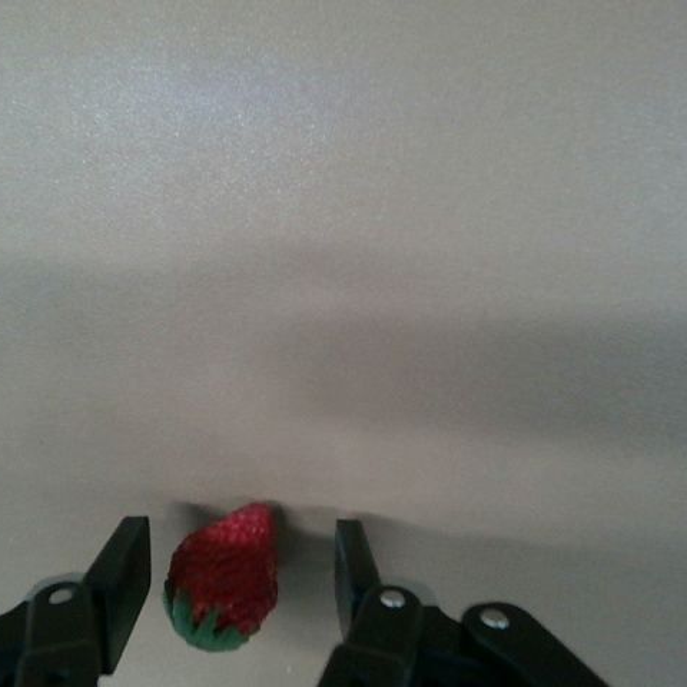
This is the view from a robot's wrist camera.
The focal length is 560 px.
| the strawberry grasp width | 2.9 centimetres |
| range to the strawberry | 14.4 centimetres |
